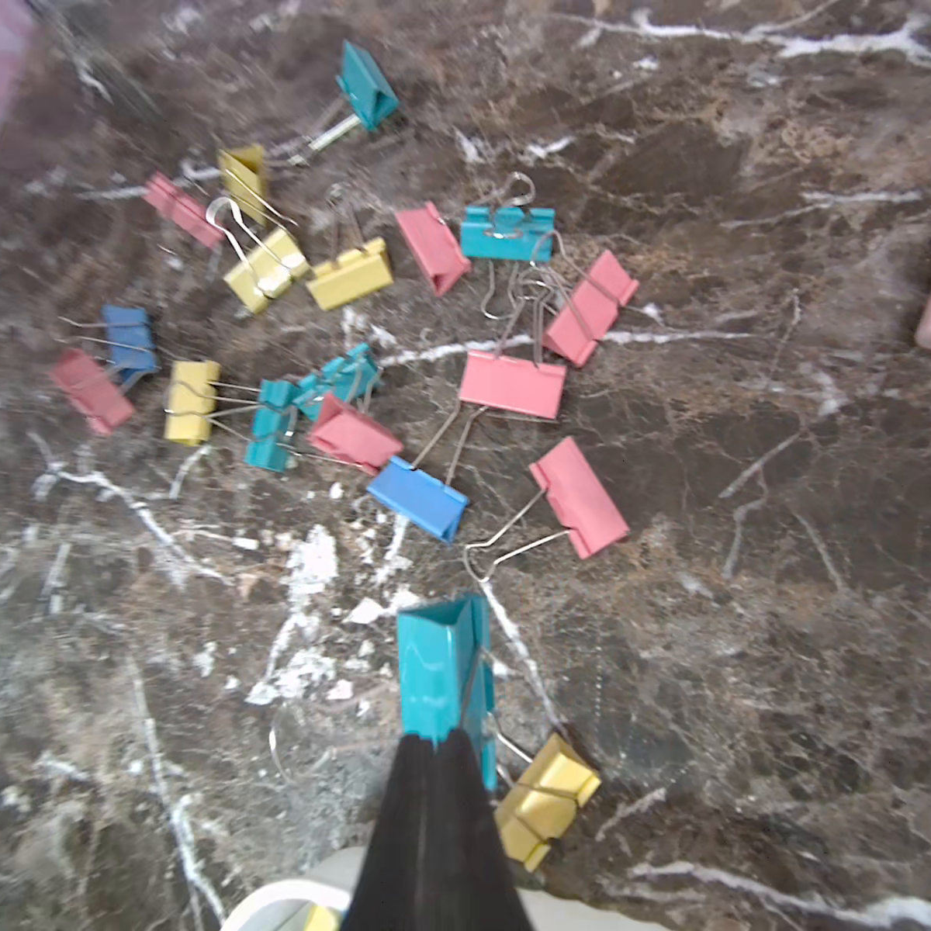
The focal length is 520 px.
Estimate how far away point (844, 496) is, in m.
0.230
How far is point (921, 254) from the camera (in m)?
0.239
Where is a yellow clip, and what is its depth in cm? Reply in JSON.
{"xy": [547, 798], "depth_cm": 23.0}
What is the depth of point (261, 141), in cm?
39.4
